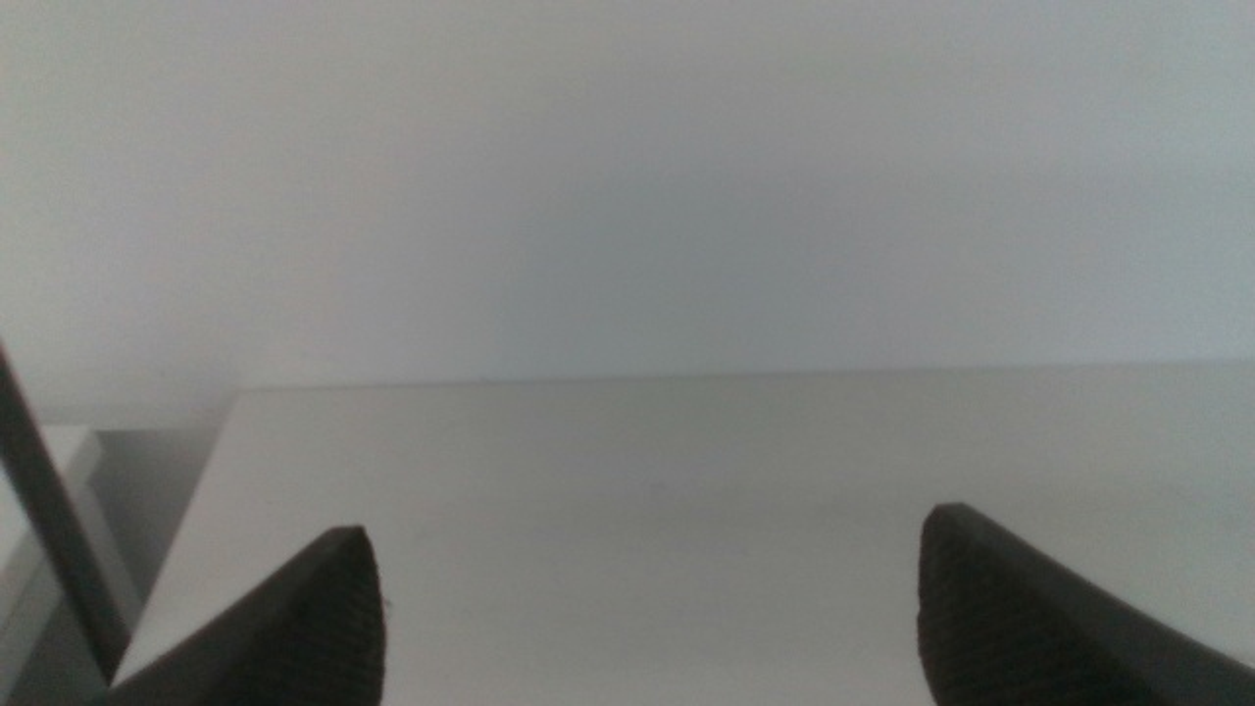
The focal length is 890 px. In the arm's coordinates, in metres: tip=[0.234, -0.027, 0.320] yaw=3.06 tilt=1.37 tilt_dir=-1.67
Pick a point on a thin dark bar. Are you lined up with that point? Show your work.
Thin dark bar: at (48, 512)
Going straight down, the gripper lands: below the picture
Offset right in the picture ≈ -0.277 m
Offset up in the picture ≈ 0.251 m
Picture right, in the arm's axes = (cos(yaw), sin(yaw)) = (cos(3.06), sin(3.06)) = (-0.997, 0.082)
Picture up, in the arm's axes = (-sin(yaw), cos(yaw)) = (-0.082, -0.997)
Move = offset right × picture right + offset up × picture up = -0.277 × (-0.997, 0.082) + 0.251 × (-0.082, -0.997) = (0.256, -0.273) m
Goal = tip + move = (0.234, -0.027) + (0.256, -0.273) = (0.490, -0.300) m
Length of the move = √(0.256² + (-0.273)²) = 0.374 m
Lined up (within 0.02 m)? 0.374 ≥ 0.02, so no
